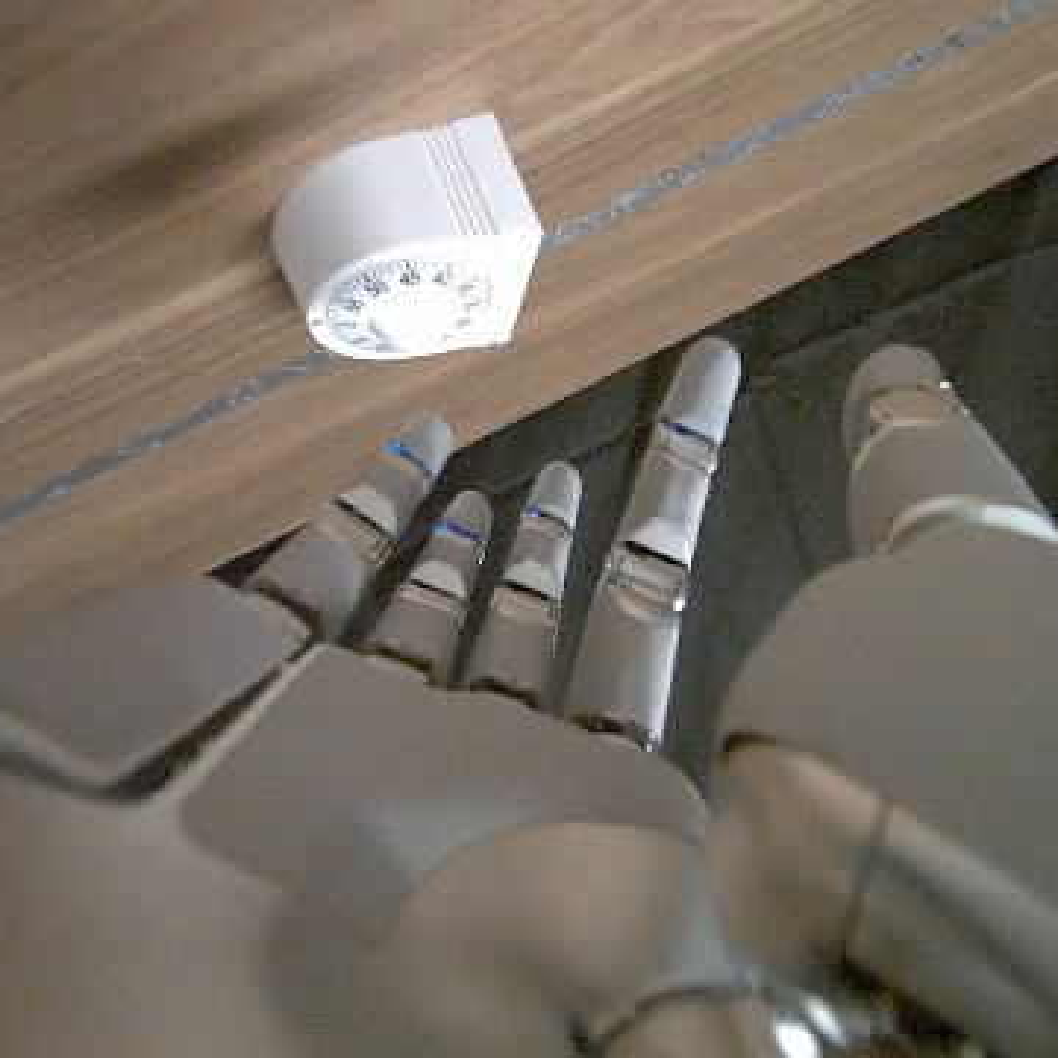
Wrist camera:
<question>Edge to edge, how wide is the white timer?</question>
<answer>91 mm</answer>
<question>I'd like the distance from the camera to the white timer.</question>
<answer>227 mm</answer>
